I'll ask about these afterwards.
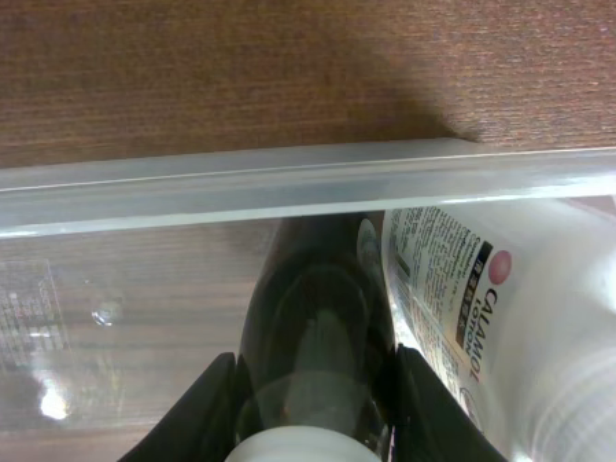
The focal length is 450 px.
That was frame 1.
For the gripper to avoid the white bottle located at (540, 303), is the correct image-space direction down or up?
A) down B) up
A) down

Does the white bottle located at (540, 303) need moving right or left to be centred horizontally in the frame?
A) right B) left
B) left

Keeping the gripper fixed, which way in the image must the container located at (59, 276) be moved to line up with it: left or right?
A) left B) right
B) right

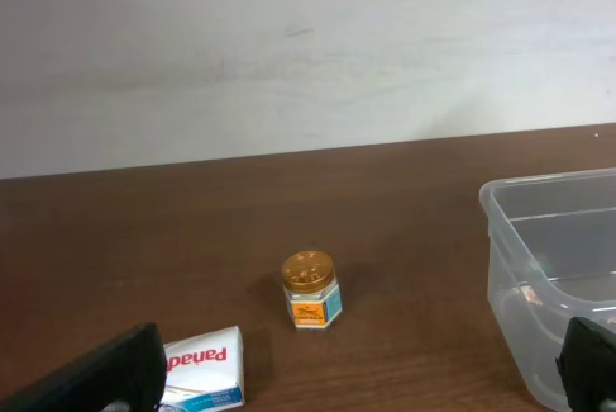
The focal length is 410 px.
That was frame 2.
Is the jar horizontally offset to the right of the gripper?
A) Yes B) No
B) No

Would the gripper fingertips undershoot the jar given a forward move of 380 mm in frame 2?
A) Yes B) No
B) No

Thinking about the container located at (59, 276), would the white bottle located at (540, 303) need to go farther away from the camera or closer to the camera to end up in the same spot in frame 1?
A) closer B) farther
B) farther

